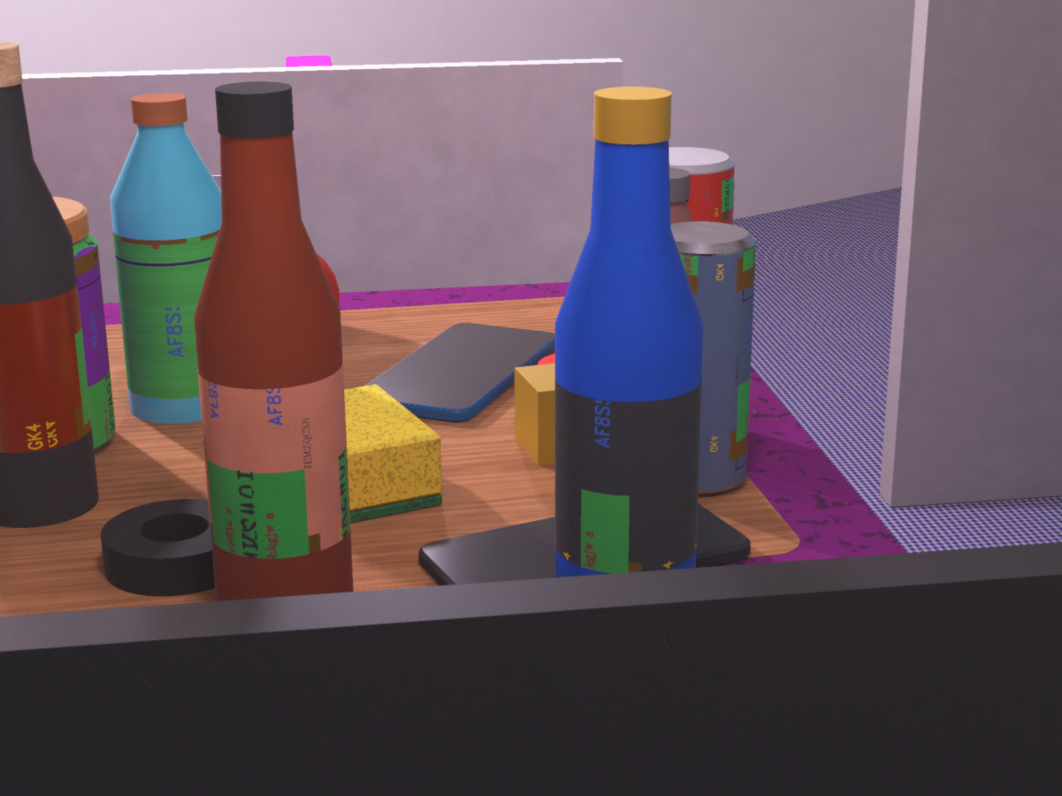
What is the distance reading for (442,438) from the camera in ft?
3.045

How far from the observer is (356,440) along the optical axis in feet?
2.684

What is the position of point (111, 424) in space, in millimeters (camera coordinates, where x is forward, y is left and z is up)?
(916, 232, -15)

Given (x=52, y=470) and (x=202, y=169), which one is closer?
(x=52, y=470)

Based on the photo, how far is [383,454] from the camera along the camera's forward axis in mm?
815

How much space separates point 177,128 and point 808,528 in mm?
409

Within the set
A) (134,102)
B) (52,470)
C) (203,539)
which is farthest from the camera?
(134,102)

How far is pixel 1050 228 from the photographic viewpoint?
2853mm

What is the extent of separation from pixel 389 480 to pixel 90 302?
19.8cm

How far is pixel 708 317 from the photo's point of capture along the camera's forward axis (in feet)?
2.660

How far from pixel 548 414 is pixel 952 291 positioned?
2.121 metres

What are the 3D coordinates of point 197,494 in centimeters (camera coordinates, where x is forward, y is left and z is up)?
(85.5, 17.2, -5.0)

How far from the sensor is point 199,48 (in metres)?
3.883

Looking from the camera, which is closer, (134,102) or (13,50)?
(13,50)

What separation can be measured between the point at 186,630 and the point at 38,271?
39.2 centimetres

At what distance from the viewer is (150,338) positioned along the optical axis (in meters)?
0.936

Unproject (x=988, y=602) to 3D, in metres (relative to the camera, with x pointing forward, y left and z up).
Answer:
(0.463, -0.128, -0.057)

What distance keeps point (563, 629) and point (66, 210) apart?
0.527m

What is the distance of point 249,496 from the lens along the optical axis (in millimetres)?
681

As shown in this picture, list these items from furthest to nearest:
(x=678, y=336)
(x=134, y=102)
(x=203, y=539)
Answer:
(x=134, y=102), (x=203, y=539), (x=678, y=336)

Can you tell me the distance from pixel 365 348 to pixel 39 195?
0.330 m

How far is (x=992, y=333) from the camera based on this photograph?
2905 mm
